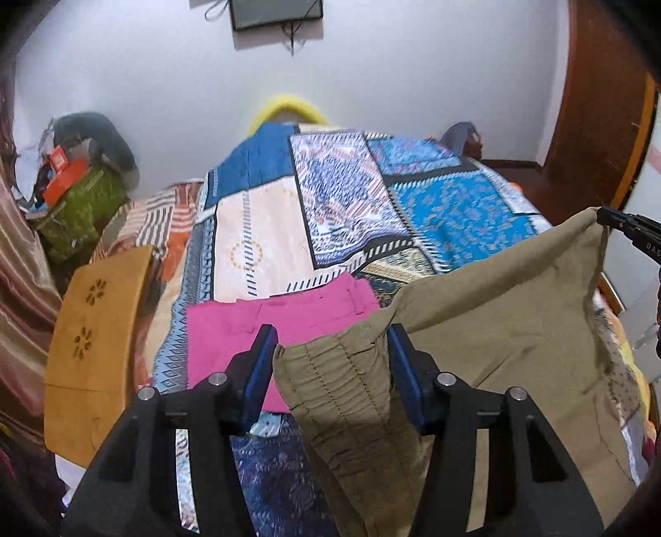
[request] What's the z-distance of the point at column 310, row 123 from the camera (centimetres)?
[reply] 116.3
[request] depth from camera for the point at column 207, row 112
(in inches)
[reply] 38.7
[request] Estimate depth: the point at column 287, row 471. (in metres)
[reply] 0.180
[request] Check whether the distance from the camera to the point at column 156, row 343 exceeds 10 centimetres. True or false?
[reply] True.
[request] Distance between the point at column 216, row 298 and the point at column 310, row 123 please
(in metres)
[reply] 1.121
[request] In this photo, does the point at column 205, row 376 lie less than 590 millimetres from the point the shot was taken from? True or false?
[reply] True.
